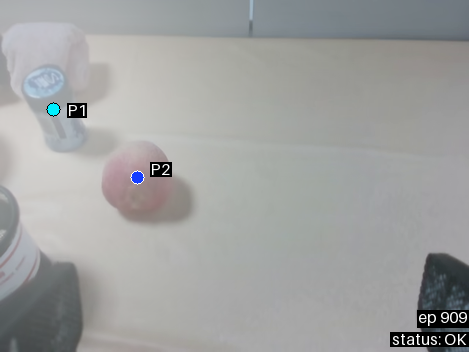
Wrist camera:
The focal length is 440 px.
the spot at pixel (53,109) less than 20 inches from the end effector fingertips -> Yes.
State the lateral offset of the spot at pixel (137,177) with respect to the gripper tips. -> 3.7 inches left.
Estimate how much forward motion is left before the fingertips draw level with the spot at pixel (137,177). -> About 11.2 inches.
